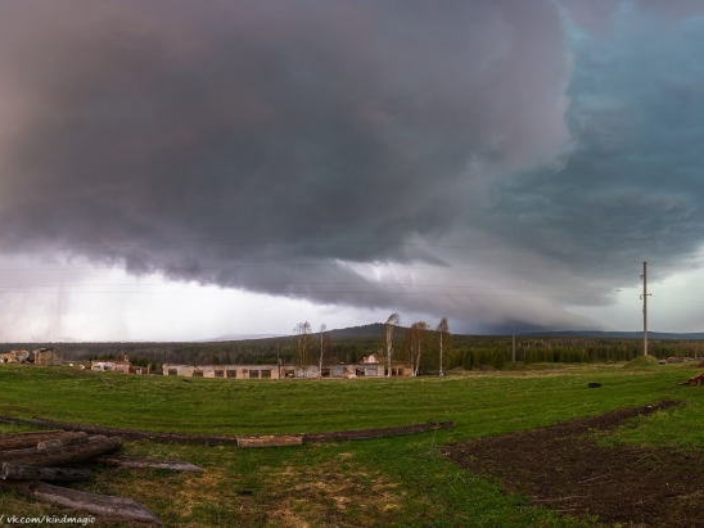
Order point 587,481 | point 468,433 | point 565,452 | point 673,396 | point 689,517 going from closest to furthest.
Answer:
1. point 689,517
2. point 587,481
3. point 565,452
4. point 468,433
5. point 673,396

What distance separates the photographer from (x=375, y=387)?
157 feet

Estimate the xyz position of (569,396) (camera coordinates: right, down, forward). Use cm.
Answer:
(1284, 785, 3436)

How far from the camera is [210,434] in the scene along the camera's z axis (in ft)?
81.4

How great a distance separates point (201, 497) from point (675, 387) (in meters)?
28.3

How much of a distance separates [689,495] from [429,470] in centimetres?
733

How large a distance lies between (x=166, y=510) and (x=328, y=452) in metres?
8.46

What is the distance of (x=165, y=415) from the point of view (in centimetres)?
3156

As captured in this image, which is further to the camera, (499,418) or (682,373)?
(682,373)

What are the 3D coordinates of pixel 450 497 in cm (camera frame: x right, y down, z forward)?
(256, 612, 1508)

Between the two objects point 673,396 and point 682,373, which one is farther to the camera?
point 682,373

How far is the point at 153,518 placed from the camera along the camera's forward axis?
12841 millimetres

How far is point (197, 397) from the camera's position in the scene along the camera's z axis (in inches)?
1572

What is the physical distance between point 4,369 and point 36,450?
40.0 meters

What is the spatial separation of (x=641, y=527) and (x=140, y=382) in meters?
43.5

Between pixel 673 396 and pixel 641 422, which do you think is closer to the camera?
pixel 641 422

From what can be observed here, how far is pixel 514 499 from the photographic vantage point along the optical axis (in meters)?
14.3

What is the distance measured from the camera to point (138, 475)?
55.6 feet

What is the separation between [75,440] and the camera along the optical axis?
1696cm

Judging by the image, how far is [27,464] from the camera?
46.4 ft

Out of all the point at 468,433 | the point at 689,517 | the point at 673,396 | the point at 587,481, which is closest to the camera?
the point at 689,517

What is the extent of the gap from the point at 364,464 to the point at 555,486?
263 inches

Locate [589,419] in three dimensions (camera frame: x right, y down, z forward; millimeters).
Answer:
(9614, 6335, 23652)
